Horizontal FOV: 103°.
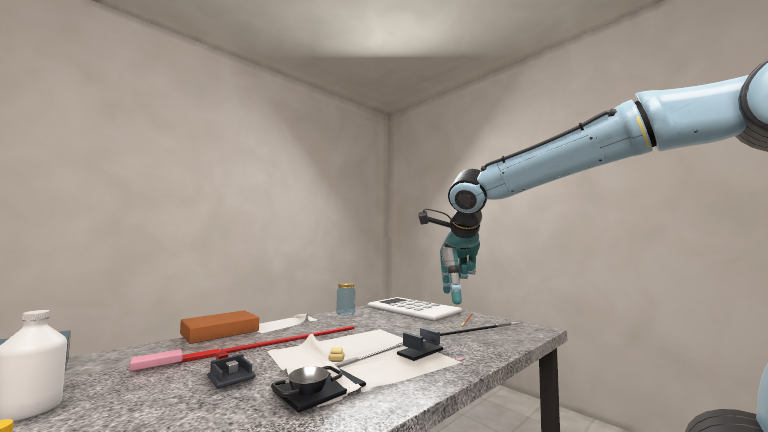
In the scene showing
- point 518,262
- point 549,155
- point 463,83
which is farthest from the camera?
point 463,83

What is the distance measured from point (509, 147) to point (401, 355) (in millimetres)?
2056

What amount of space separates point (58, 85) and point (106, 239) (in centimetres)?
92.5

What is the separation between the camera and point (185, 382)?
0.847 metres

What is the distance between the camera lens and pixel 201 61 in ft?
7.586

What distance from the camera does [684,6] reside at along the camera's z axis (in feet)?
5.923

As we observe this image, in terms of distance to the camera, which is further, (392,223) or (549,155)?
(392,223)

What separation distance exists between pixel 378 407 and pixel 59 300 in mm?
2089

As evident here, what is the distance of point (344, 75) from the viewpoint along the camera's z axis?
2.756m

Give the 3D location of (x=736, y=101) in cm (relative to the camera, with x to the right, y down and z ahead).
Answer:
(44.1, -14.3, 38.7)

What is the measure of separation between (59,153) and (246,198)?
41.72 inches

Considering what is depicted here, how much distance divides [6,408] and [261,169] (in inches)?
82.50

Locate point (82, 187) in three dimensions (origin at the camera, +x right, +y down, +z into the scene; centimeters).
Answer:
(-179.1, -16.9, 183.9)

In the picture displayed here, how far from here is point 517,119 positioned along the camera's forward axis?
249.4 cm

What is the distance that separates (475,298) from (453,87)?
1962 millimetres

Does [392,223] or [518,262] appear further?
[392,223]

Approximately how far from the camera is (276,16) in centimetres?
203.8

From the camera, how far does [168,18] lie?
206.4cm

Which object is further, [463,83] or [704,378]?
[463,83]

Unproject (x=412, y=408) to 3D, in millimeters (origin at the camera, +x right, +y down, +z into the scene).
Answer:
(67, 450, 724)

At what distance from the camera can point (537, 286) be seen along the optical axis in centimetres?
230.3

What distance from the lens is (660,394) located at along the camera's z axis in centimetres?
177.7

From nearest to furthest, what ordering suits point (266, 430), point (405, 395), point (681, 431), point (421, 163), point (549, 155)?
point (549, 155)
point (266, 430)
point (405, 395)
point (681, 431)
point (421, 163)
